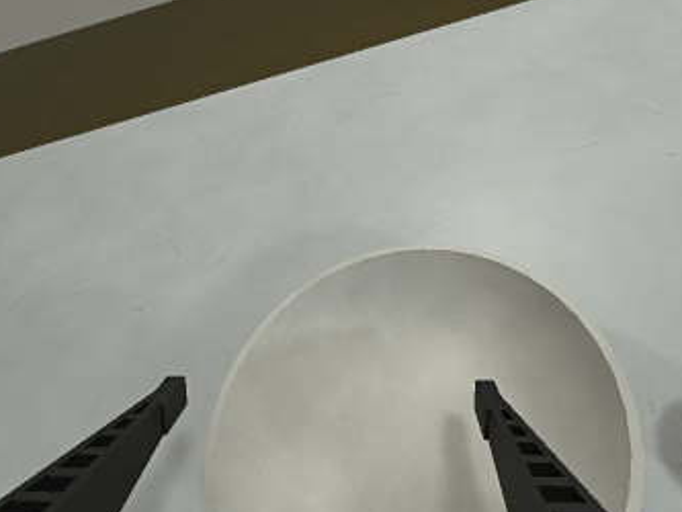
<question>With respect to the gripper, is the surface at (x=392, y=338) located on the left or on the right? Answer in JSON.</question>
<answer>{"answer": "right"}</answer>
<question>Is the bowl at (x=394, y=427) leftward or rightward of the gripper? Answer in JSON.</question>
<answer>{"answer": "right"}</answer>
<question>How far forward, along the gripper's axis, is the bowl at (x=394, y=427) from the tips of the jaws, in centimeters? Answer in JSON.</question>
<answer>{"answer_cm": 2.1}</answer>
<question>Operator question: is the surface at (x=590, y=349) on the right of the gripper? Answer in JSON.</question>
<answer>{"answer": true}</answer>
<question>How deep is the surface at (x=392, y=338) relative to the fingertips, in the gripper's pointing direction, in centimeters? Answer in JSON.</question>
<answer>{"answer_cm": 5.2}</answer>
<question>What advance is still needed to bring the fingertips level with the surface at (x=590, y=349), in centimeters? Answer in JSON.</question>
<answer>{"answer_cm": 1.1}</answer>
